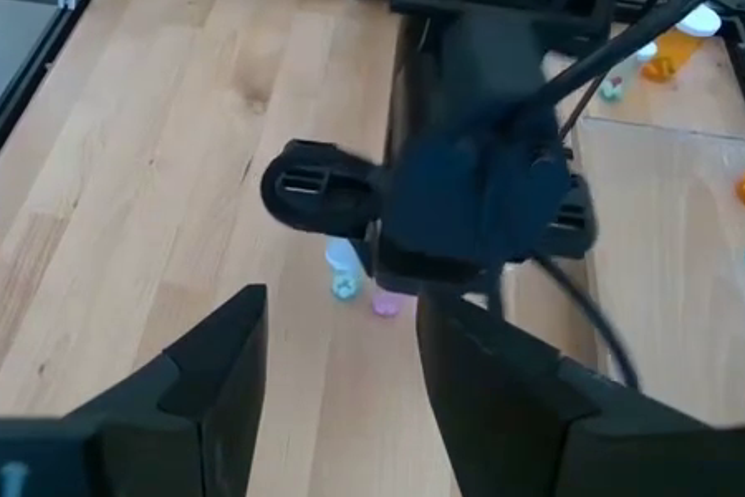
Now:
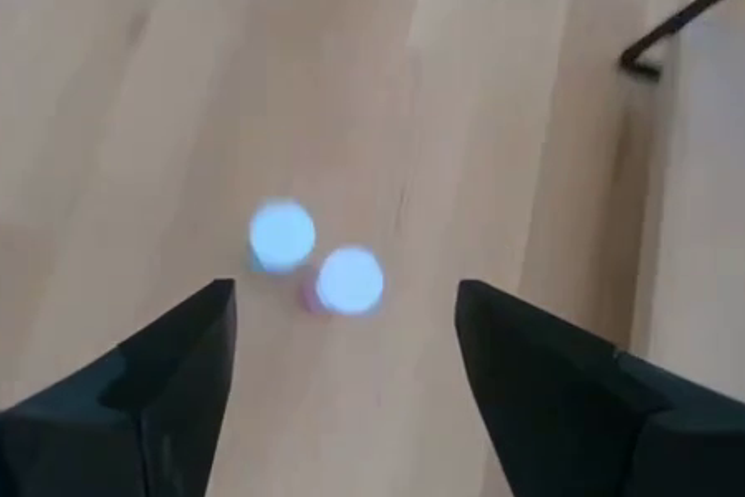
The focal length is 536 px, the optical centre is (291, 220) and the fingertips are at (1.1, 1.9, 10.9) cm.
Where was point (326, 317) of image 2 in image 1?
[390, 320]
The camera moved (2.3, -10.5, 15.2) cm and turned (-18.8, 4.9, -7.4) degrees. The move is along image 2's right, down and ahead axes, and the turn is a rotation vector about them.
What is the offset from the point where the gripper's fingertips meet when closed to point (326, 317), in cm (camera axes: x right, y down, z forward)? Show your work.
Same point in image 1: (390, 320)
Lens distortion: small
Corrected for the turn = (390, 320) rotated by (18.8, -4.9, 7.4) degrees = (340, 151)
Shift in y = 151 − 317 = -166 px
Pixels from centre = 151 − 220 = -69 px
Depth = (focal length × move down − pixels from centre × move ahead) / shift = (536 × (-10.5) − (-69) × 15.2) / (-166) = (-5628 − (-1048.8)) / (-166) = -4579.2 / (-166) = 27.6 cm
Right of the camera = (x − centre x) × depth / focal length = (326 − 291) × 27.6 / 536 = 1.8 cm
Down from the camera = (y − centre y) × depth / focal length = (317 − 220) × 27.6 / 536 = 5.0 cm
Offset = (right, down, depth) − fingertips = (1.8, 5.0, 27.6) − (1.1, 1.9, 10.9) = (0.7, 3.1, 16.7) cm
Would closing now pinch that exact spot? no
